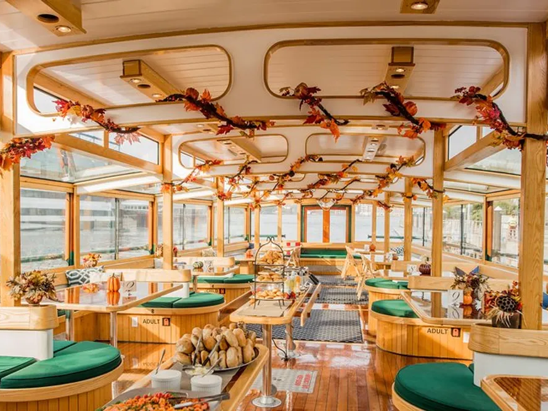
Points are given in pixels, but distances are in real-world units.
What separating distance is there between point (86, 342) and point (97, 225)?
4.38m

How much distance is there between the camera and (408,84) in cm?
497

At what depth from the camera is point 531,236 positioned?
3178 millimetres

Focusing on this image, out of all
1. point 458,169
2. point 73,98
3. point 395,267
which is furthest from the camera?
point 395,267

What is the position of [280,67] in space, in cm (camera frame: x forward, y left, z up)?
(439, -6, 129)

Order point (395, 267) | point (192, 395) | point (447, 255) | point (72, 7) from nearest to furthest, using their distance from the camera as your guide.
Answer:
point (192, 395), point (72, 7), point (395, 267), point (447, 255)

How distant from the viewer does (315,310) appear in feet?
31.2

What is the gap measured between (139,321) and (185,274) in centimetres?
99

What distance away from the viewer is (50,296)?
414 centimetres

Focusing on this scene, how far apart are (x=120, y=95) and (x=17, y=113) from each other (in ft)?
4.86

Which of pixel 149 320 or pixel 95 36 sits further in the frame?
pixel 149 320

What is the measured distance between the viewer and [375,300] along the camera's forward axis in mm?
8390

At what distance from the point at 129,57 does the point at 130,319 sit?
440 centimetres

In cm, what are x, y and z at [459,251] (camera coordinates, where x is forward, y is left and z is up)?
(1111, -434, -107)

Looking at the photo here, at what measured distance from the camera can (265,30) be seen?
10.4ft

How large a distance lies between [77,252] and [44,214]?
917mm

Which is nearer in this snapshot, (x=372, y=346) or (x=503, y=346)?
(x=503, y=346)

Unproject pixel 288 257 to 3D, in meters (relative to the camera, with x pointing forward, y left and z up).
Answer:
(12.35, -0.37, -1.37)

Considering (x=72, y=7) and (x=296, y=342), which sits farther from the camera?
(x=296, y=342)

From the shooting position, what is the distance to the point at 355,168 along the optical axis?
7.74 metres

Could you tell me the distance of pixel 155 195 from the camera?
10.2 m

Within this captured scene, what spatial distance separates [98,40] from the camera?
11.0ft

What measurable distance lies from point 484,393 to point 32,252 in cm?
626
